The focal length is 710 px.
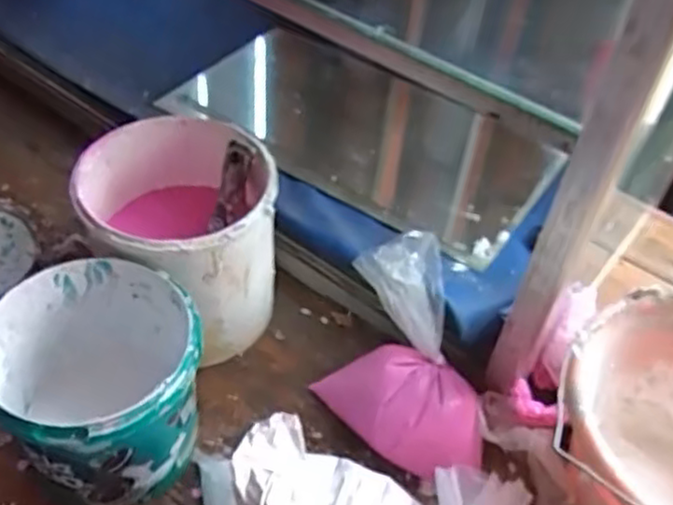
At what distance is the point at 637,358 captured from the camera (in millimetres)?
660

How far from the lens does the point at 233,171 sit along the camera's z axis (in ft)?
2.263

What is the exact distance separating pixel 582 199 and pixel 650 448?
1.099 feet

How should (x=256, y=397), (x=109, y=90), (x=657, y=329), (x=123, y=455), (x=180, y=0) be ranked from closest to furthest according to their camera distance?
1. (x=123, y=455)
2. (x=657, y=329)
3. (x=256, y=397)
4. (x=109, y=90)
5. (x=180, y=0)

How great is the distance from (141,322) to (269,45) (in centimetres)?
68.6

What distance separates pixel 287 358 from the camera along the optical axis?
754 mm

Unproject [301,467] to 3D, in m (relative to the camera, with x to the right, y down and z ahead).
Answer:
(-0.028, 0.168, 0.555)

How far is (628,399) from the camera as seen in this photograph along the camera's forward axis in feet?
2.305

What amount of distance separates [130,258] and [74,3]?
2.937 ft

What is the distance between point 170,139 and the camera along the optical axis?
2.385ft

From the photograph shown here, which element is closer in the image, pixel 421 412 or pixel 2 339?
pixel 2 339

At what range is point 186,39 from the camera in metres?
1.277

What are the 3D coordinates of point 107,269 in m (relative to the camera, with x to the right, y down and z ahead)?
(-0.196, 0.015, 0.612)

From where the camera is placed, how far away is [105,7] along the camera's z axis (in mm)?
1308

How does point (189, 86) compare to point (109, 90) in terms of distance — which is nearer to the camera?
point (109, 90)

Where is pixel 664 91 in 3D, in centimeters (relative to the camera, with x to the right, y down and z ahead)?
(48.0, -23.5, 104.9)

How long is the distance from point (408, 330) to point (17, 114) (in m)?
0.648

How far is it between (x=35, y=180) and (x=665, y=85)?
2.880ft

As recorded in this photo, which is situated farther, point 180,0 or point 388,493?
point 180,0

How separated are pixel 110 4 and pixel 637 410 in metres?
1.107

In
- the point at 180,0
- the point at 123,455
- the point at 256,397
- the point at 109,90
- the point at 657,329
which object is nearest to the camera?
the point at 123,455

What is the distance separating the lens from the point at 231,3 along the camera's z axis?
1177mm

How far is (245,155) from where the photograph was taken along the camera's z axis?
67.9 cm
